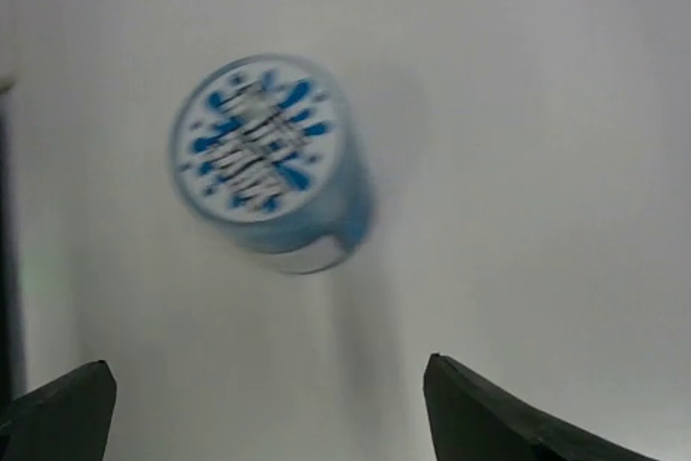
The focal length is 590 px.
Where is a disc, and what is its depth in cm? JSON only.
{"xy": [269, 159], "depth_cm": 19.8}
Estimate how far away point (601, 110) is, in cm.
23.8
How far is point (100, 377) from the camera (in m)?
0.141
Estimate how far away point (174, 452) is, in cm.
25.9
